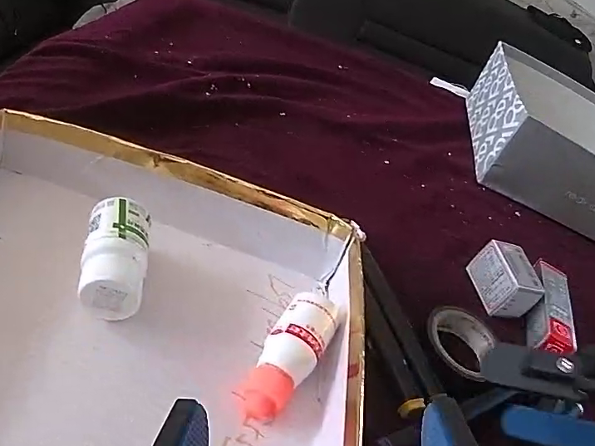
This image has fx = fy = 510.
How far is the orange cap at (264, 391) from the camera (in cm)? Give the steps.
Physical size ≈ 2.8 cm
Endpoints: (244, 416), (282, 370)
Apparent size = √((282 − 244)² + (416 − 370)²) = 60 px
Depth = focal length × physical size / apparent size = 510 × 2.8 / 60 = 23.8 cm
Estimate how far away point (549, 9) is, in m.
1.47
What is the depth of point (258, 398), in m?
0.23
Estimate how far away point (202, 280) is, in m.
0.28
